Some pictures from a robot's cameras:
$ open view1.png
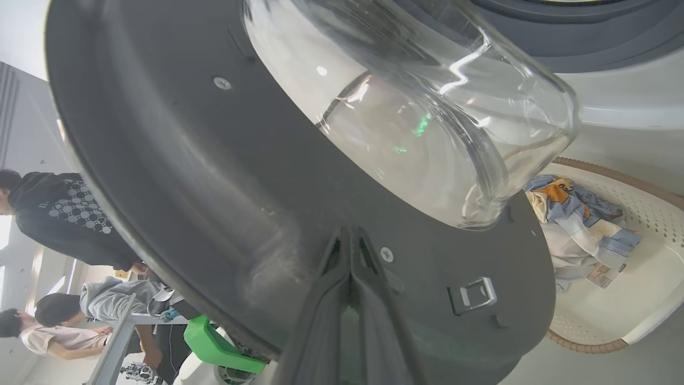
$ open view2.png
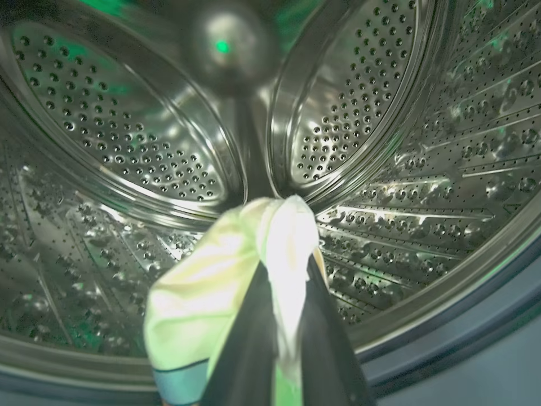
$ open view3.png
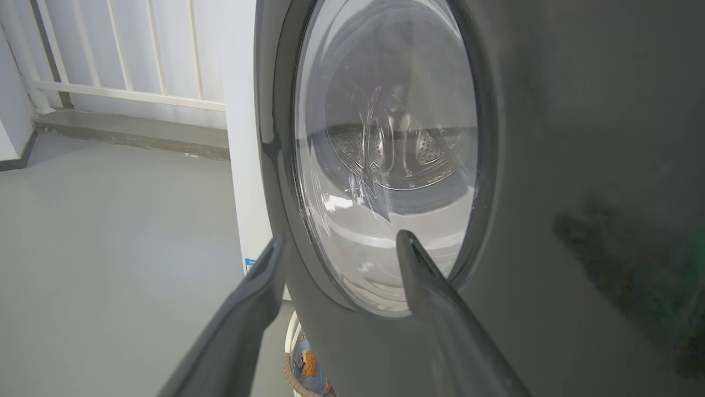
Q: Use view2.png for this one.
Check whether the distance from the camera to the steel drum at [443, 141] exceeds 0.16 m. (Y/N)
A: Y
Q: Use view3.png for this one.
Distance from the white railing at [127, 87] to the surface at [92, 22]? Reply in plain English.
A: The distance of the surface at [92, 22] from the white railing at [127, 87] is about 0.292 m.
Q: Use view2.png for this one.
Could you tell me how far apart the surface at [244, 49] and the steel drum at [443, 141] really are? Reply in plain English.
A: The direct distance between the surface at [244, 49] and the steel drum at [443, 141] works out to 0.238 m.
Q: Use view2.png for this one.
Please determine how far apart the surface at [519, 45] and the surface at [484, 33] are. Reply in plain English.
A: A string stretched from the surface at [519, 45] to the surface at [484, 33] would measure 0.044 m.
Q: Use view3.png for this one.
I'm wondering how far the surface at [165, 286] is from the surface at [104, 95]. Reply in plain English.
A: The surface at [104, 95] and the surface at [165, 286] are 1.231 m apart.
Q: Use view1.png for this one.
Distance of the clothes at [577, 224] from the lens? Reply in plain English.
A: The camera sees the clothes at [577, 224] at a depth of 0.388 m.
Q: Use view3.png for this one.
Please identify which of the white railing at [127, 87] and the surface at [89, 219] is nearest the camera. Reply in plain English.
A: Checking the white railing at [127, 87] against the surface at [89, 219], the one with less depth is the surface at [89, 219].
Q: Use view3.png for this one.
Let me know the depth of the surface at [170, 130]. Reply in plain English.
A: As far as I can tell, the surface at [170, 130] is 1.371 m from the camera.
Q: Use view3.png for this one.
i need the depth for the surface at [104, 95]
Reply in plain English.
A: Looking through the camera, the surface at [104, 95] is about 1.293 m away.
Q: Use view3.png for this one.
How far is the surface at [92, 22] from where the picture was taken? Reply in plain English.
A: The camera's distance to the surface at [92, 22] comes out to 1.128 m.
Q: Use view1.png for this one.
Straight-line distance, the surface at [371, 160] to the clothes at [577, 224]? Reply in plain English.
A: The distance from the surface at [371, 160] to the clothes at [577, 224] is 0.420 m.
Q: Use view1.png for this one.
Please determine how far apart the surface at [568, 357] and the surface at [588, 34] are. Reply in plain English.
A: The straight-line distance between the surface at [568, 357] and the surface at [588, 34] is 0.471 m.
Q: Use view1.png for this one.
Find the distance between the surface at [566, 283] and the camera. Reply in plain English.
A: The surface at [566, 283] is at a depth of 0.434 m.
